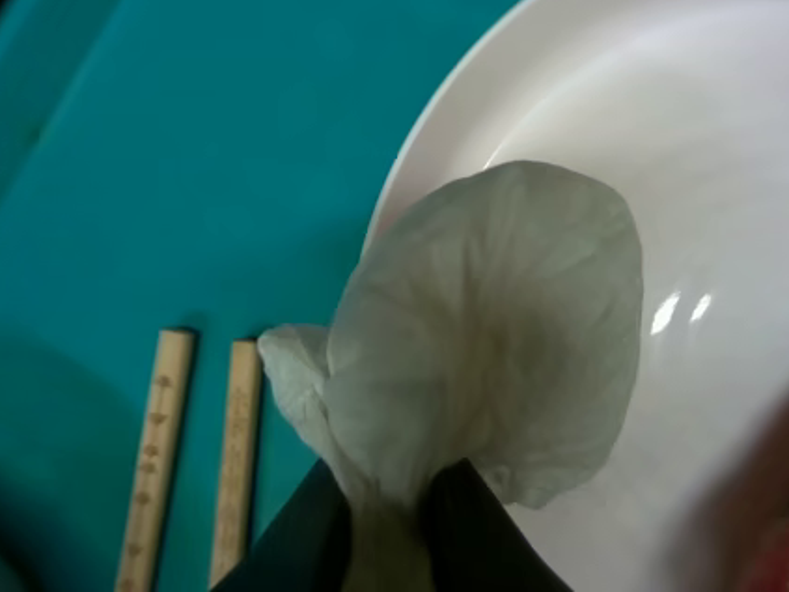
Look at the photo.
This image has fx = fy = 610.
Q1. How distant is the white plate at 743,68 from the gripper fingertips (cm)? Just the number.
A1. 10.9

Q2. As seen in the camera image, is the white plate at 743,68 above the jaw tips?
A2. yes

